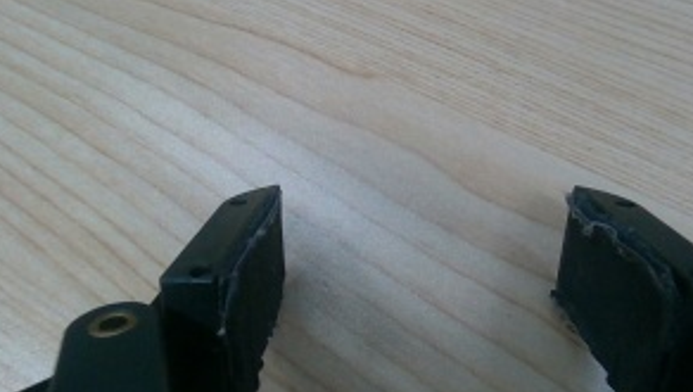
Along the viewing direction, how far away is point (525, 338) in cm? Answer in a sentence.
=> Relative to the camera, point (525, 338) sits at a depth of 10 cm.
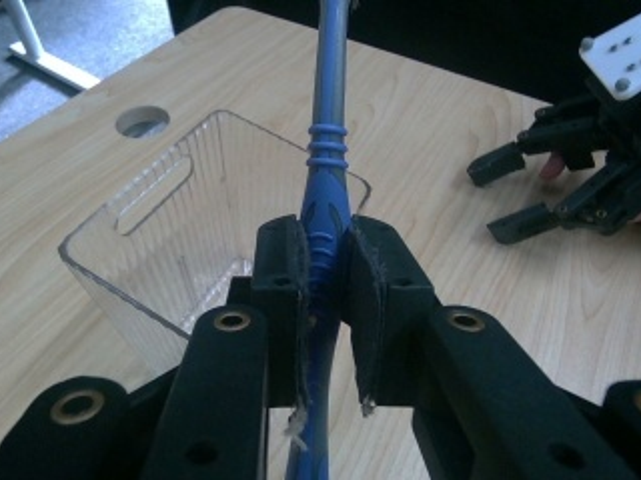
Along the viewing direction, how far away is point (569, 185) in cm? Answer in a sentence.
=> Relative to the camera, point (569, 185) sits at a depth of 38 cm.
